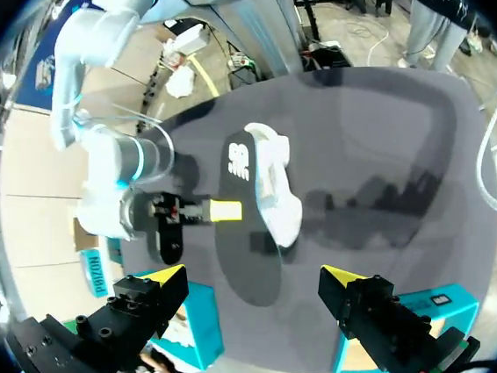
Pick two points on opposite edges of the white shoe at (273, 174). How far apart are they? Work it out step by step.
True size: about 27.6 cm
Endpoints: (263, 125), (288, 246)
Size in pixels = sqrt((288 - 263)^2 + (246 - 125)^2) = 124 px
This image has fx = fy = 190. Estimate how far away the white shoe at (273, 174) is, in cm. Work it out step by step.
Distance from the camera = focal length * true size / size in pixels = 190 * 27.6 / 124 = 42.3 cm
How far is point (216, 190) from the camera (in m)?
0.552
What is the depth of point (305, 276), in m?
0.434
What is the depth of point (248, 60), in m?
0.981
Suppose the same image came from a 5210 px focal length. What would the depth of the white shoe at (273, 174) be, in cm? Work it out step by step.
Distance from the camera = focal length * true size / size in pixels = 5210 * 27.6 / 124 = 1159.6 cm
